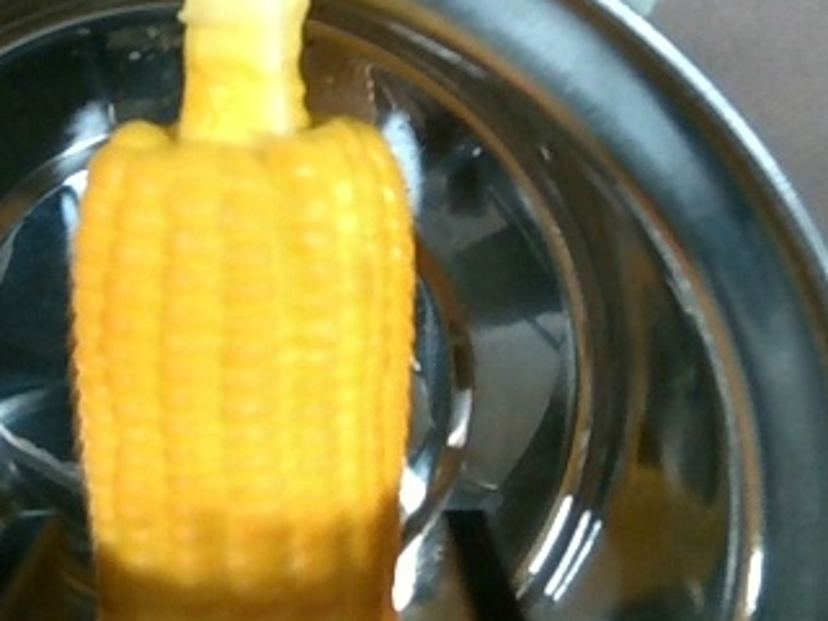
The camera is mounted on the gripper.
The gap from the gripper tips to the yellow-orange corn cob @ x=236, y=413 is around 37 mm.
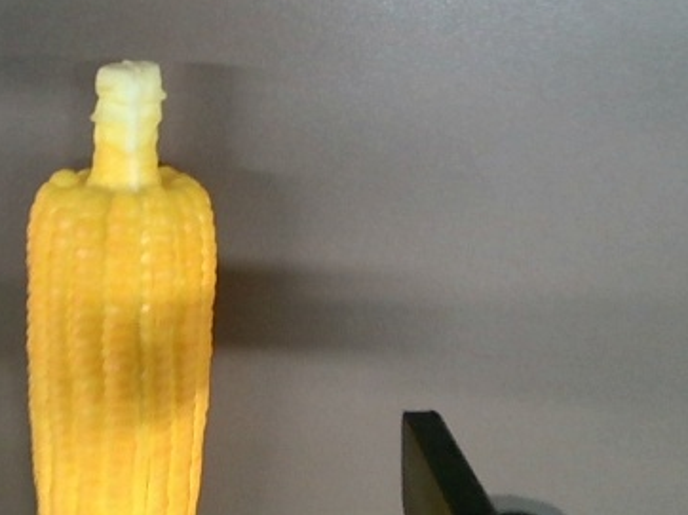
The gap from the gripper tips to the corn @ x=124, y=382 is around 29 mm.
